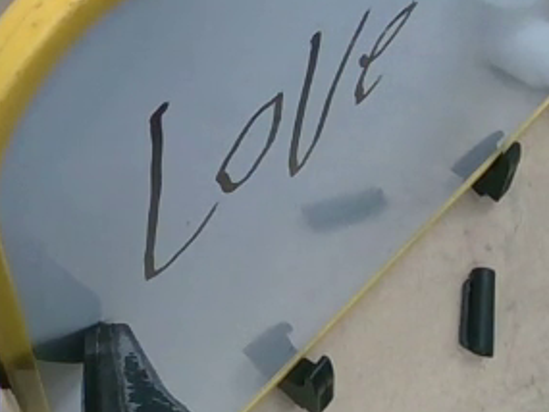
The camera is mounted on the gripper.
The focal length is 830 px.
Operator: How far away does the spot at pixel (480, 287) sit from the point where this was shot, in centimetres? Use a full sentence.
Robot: Seen from the camera, the spot at pixel (480, 287) lies at a depth of 42.0 cm.
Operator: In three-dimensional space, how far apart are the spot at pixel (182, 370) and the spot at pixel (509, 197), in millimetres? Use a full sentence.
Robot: The actual distance between the spot at pixel (182, 370) and the spot at pixel (509, 197) is close to 288 mm.
